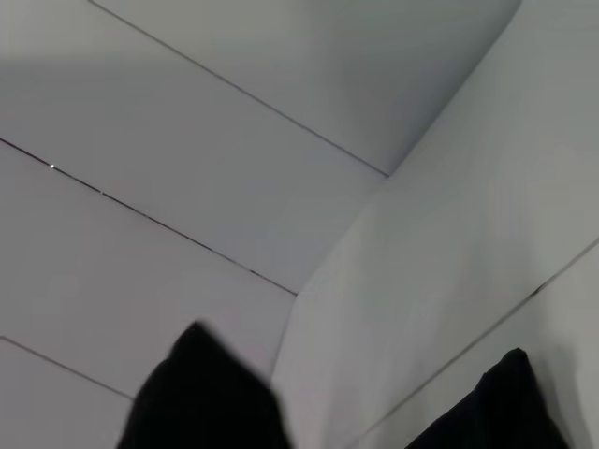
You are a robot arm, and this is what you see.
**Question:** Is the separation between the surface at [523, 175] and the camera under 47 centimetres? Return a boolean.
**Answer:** false

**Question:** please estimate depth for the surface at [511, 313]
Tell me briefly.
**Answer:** 47.6 centimetres from the camera.

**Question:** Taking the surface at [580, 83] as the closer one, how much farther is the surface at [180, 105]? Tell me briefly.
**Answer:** Looks like 50.4 centimetres.

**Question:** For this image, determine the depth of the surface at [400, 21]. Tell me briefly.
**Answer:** It's about 93.6 centimetres away.

